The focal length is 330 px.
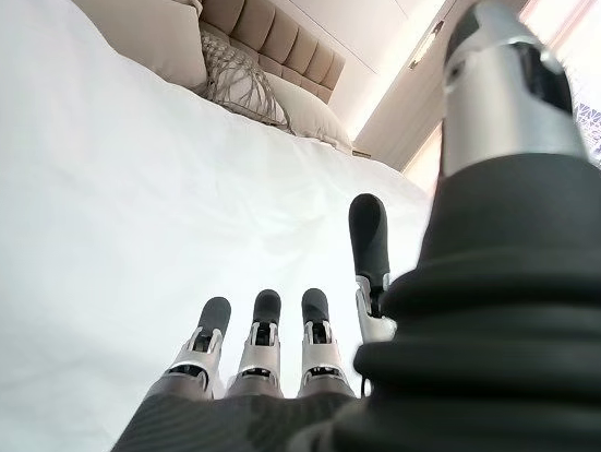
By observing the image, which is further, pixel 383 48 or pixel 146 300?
pixel 383 48

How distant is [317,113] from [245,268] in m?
1.363

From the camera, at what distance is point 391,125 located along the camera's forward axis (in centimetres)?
291.2

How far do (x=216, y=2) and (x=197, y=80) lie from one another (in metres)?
0.436

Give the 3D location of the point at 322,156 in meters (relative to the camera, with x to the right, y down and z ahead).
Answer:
(0.065, -0.200, 0.956)

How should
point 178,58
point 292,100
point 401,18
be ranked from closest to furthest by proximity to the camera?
point 178,58, point 292,100, point 401,18

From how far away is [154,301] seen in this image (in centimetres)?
28.4

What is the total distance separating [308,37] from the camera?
5.552 ft

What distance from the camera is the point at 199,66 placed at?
1.079m

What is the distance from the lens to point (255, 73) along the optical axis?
1275 millimetres

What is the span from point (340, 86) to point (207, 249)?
2320 mm

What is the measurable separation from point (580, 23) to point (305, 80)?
1.885m

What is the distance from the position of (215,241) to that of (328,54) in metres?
1.810

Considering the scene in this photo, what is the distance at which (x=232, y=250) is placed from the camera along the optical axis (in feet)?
1.256

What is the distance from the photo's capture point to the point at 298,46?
5.498ft

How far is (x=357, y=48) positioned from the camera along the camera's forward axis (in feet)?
7.310

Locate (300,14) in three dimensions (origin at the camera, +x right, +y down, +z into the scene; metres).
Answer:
(0.002, -1.126, 1.757)

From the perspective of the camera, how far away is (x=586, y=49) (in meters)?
2.204

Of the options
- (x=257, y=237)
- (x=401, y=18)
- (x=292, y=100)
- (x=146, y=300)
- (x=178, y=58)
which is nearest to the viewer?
(x=146, y=300)

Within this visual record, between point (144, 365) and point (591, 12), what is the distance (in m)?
3.124

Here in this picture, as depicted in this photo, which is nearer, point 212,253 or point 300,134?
point 212,253

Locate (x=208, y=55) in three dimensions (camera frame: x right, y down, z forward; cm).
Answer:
(-32.1, -60.3, 115.2)

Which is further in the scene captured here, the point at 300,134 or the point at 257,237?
the point at 300,134
